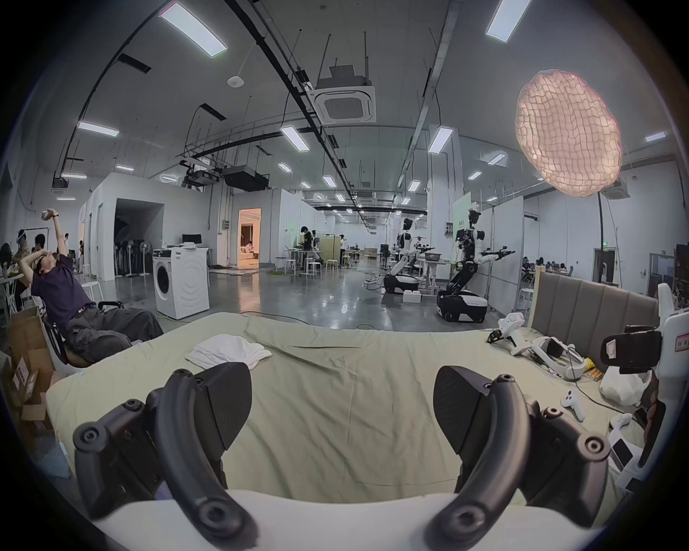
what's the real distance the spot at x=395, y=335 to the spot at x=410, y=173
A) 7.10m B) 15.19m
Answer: A) 7.10m
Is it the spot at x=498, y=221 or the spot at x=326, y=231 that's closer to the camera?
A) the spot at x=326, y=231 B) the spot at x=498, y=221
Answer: B) the spot at x=498, y=221
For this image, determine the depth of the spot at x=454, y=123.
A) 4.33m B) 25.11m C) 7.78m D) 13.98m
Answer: A) 4.33m
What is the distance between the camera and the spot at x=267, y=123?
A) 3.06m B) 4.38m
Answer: B) 4.38m
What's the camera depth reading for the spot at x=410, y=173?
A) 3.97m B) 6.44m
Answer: B) 6.44m
